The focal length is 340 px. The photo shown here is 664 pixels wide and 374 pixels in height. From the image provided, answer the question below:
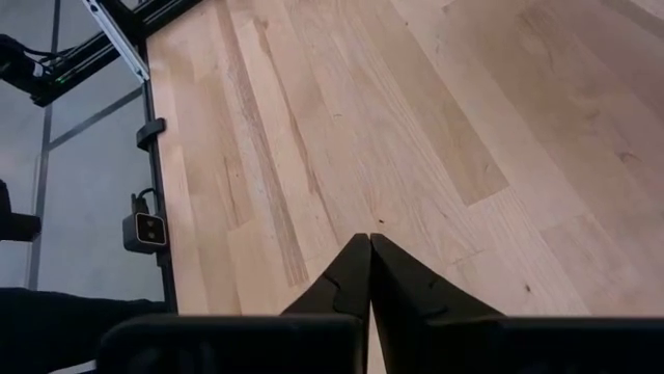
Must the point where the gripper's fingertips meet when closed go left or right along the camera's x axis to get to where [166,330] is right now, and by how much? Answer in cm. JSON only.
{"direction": "left", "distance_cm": 2.8}

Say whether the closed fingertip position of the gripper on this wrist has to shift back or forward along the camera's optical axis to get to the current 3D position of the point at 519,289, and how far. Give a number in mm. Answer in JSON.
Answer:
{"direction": "forward", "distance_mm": 196}

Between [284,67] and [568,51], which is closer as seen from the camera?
[568,51]

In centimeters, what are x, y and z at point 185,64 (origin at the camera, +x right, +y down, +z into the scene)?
(-26.2, -22.2, 59.1)

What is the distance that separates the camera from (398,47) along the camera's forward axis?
0.44 m

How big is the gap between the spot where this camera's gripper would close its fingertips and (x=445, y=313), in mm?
52

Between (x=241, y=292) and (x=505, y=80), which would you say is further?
(x=241, y=292)

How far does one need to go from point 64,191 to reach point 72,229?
311mm

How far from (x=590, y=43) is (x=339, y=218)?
1.075 ft

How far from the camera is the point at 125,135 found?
82.15 inches

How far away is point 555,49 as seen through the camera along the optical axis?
36.3cm

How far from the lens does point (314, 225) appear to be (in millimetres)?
400

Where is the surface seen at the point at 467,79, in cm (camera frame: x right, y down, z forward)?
(15.7, -12.9, 38.9)

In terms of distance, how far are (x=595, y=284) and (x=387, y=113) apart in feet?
0.88

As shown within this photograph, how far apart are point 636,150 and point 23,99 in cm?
379.7

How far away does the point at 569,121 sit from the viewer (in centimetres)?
33.5

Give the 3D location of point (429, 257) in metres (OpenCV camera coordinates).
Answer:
(0.098, 0.068, 0.342)

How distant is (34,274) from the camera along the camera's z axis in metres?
1.96

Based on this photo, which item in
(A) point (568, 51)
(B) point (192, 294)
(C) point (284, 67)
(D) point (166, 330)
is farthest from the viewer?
(C) point (284, 67)

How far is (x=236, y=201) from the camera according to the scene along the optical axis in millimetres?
454

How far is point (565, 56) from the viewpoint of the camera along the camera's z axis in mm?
356

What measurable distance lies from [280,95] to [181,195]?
208 millimetres

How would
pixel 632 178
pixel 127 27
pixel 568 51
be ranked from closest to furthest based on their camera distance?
pixel 632 178 < pixel 568 51 < pixel 127 27

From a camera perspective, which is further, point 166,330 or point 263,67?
point 263,67

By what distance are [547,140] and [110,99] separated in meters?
2.68

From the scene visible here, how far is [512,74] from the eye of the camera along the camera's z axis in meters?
0.37

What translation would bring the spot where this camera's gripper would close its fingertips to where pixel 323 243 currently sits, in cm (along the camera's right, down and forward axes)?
(-2.2, 4.3, 28.0)
